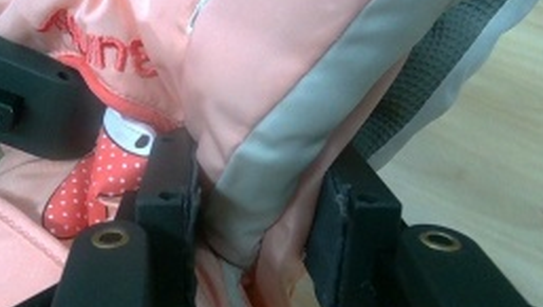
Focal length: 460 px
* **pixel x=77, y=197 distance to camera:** 12 cm
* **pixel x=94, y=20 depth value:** 8 cm
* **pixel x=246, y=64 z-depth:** 8 cm
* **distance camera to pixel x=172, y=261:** 7 cm
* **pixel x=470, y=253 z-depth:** 7 cm
